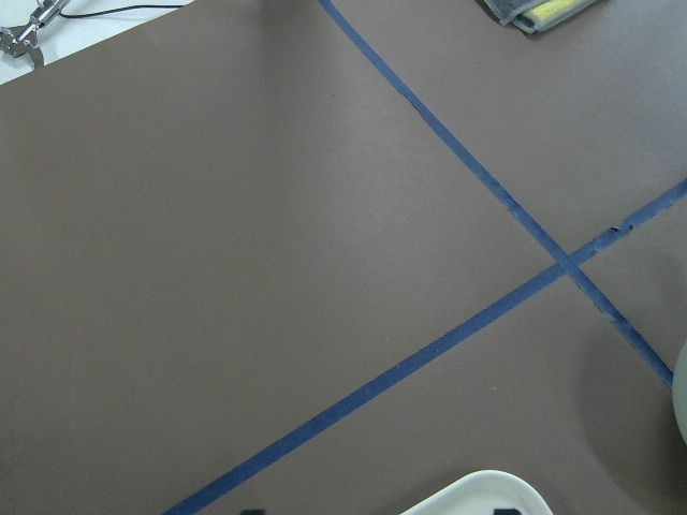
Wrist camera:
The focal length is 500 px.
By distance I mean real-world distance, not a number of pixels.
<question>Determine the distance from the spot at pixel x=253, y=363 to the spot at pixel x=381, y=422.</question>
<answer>9.0 centimeters</answer>
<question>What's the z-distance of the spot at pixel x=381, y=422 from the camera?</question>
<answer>30.9 centimeters</answer>
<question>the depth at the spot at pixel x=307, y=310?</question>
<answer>34.2 centimeters</answer>
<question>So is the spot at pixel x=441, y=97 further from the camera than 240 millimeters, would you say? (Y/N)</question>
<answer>Y</answer>
